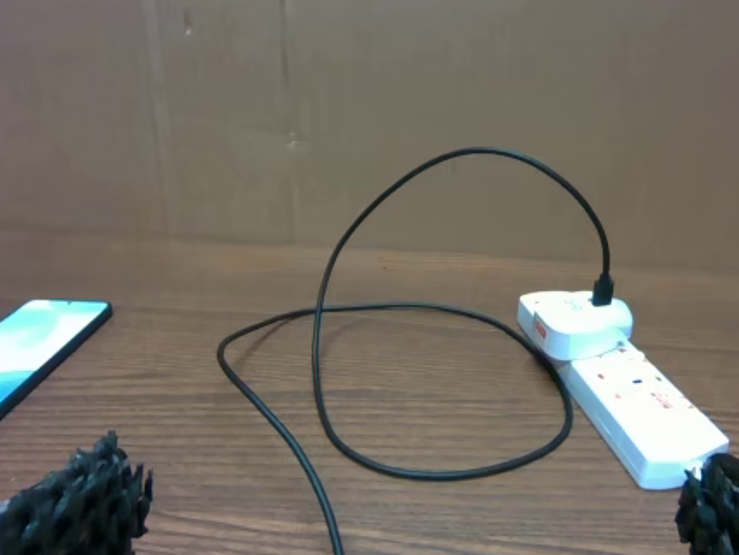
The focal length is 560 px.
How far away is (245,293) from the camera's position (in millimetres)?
541

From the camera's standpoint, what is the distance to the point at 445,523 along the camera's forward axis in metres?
0.30

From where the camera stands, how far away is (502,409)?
1.251 feet

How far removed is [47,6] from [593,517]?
26.23 inches

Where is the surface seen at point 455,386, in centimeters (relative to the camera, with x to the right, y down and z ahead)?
(6.4, 8.0, 40.7)

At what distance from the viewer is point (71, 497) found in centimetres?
8.0

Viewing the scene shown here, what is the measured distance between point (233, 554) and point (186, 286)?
315mm

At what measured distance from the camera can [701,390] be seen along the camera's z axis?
0.40 metres

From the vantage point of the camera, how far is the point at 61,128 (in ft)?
2.10

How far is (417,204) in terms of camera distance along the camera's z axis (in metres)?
0.61

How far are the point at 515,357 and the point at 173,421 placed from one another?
25.3cm

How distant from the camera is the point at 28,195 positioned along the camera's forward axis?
68.1cm

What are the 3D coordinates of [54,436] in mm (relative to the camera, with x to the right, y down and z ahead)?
(-197, 100, 372)

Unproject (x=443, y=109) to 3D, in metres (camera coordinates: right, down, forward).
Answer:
(0.076, -0.171, 0.563)

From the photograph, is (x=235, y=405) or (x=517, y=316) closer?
(x=235, y=405)

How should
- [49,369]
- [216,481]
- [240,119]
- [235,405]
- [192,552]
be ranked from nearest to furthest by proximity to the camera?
[192,552]
[216,481]
[235,405]
[49,369]
[240,119]

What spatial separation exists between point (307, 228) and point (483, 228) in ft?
0.65

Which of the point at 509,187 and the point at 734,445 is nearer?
the point at 734,445

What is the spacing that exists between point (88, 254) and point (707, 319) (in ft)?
2.06

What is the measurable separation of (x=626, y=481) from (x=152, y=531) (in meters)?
0.27

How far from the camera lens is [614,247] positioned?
59.2 cm

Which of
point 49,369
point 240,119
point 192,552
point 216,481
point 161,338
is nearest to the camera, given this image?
point 192,552

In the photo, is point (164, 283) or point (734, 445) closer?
point (734, 445)
